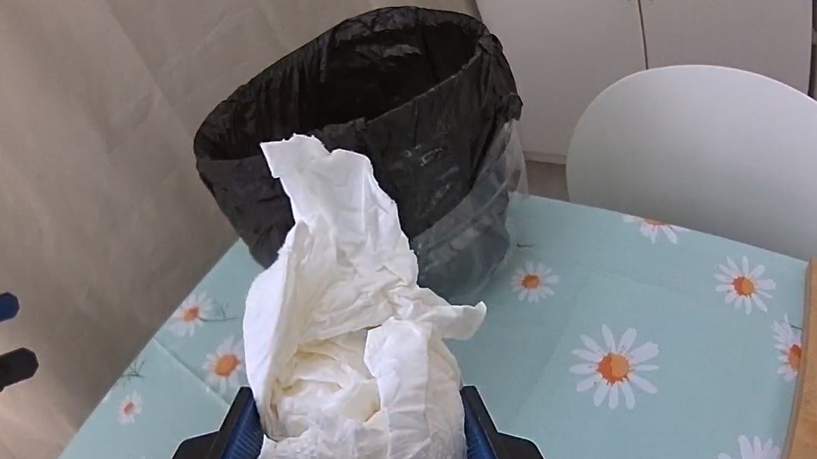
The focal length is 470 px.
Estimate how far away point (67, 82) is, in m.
0.527
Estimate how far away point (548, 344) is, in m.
0.314
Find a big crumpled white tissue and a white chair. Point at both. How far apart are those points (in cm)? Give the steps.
Big crumpled white tissue: at (353, 340), depth ≈ 10.9 cm
White chair: at (731, 159), depth ≈ 33.9 cm
Offset across the image ≈ 40.7 cm
Depth offset = 33.9 − 10.9 = 23.0 cm
Straight-line distance = √(offset across the image² + depth offset²) = √(40.7² + 23.0²) = 46.7 cm
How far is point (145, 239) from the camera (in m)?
0.687
